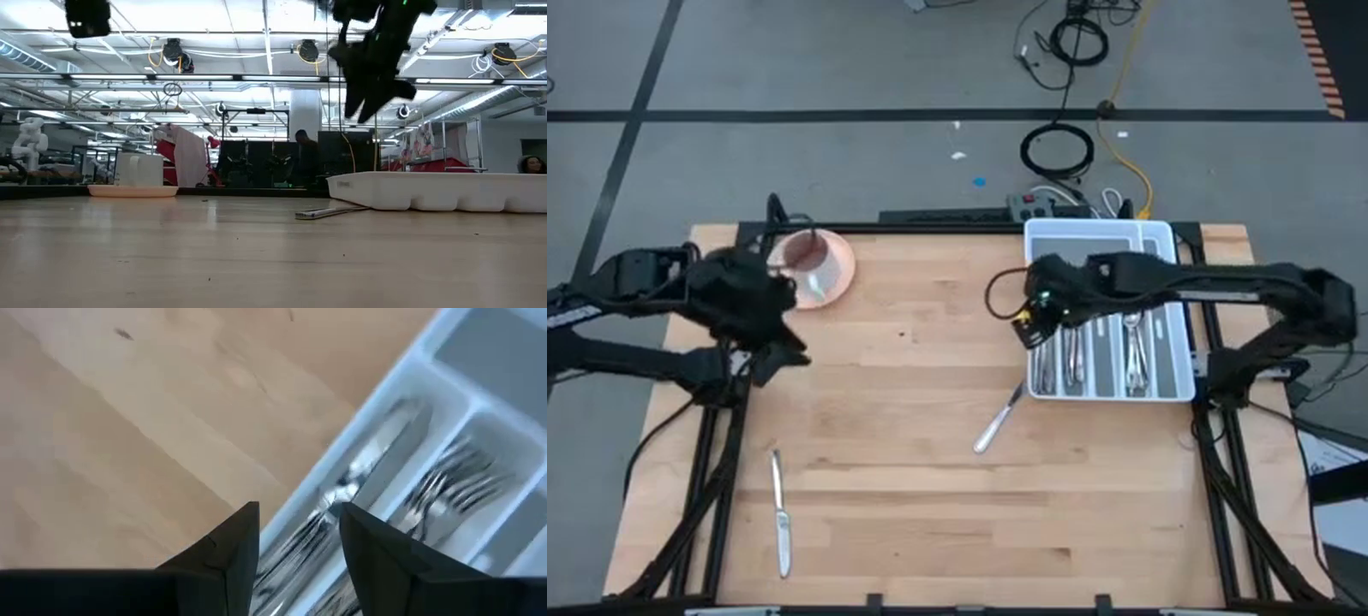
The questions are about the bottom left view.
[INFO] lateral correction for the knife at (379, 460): Right.
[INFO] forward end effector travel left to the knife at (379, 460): 11.0 cm.
